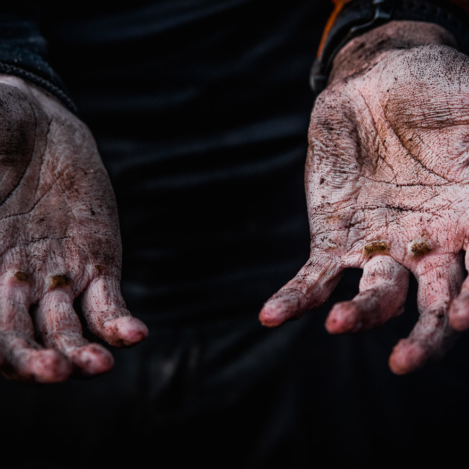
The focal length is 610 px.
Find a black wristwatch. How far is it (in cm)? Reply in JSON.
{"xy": [385, 13], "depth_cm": 27.5}
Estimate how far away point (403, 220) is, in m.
0.22
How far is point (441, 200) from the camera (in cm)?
21.8
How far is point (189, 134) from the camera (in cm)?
30.0
